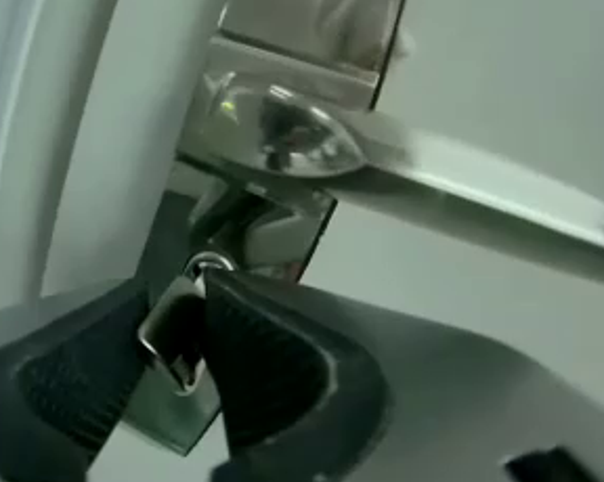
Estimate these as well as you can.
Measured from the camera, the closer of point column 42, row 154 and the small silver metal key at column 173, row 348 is the small silver metal key at column 173, row 348.
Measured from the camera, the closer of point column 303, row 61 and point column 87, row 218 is point column 303, row 61.
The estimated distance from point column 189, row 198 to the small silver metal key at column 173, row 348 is 58 mm.
